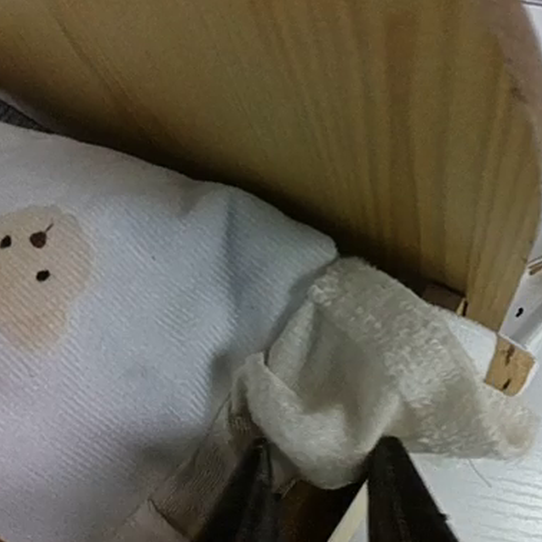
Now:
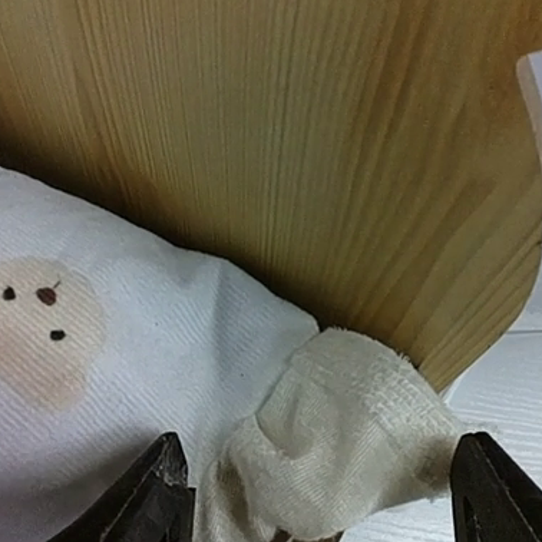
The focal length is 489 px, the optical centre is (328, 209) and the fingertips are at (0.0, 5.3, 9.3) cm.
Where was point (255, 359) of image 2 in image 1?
[265, 289]
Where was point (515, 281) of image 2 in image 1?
[513, 157]
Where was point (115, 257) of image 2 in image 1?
[109, 195]
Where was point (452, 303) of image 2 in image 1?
[458, 202]
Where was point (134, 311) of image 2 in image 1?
[125, 247]
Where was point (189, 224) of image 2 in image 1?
[202, 154]
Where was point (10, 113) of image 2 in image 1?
[48, 84]
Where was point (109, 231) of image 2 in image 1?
[112, 171]
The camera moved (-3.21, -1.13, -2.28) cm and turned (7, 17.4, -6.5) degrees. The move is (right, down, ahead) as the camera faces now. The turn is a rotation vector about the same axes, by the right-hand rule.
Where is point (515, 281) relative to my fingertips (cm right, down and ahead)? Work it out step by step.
Same point in image 1: (513, 157)
Lens distortion: large, but it has little effect on this depth
Corrected for the turn = (513, 157) rotated by (-7, -17.4, 6.5) degrees = (357, 230)
Disparity in x = 357 - 515 = -158 px
Pixels from centre = 357 - 328 = 29 px
Depth = (focal length * move right - pixels from centre * move ahead) / disparity = (489 * (-3.21) - 29 * (-2.28)) / (-158) = (-1569.69 - (-66.12)) / (-158) = -1503.57 / (-158) = 9.5 cm
Right of the camera ≈ 3.9 cm
Down from the camera ≈ 1.5 cm
From the fingertips = (right, down, depth) - fingertips = (3.9, 1.5, 9.5) - (0.0, 5.3, 9.3) = (3.9, -3.8, 0.2) cm
Would closing now pinch that exact spot? no
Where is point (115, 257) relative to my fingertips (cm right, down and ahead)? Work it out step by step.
Same point in image 1: (109, 195)
Lens distortion: large, but it has little effect on this depth
Corrected for the turn = (109, 195) rotated by (-7, -17.4, 6.5) degrees = (-105, 219)
Disparity in x = -105 - 115 = -220 px
Pixels from centre = -105 - 328 = -433 px
Depth = (focal length * move right - pixels from centre * move ahead) / disparity = (489 * (-3.21) - (-433) * (-2.28)) / (-220) = (-1569.69 - 987.24) / (-220) = -2556.93 / (-220) = 11.6 cm
Right of the camera ≈ -5.4 cm
Down from the camera ≈ 1.2 cm
From the fingertips = (right, down, depth) - fingertips = (-5.4, 1.2, 11.6) - (0.0, 5.3, 9.3) = (-5.4, -4.1, 2.3) cm
Would closing now pinch that exact spot? no
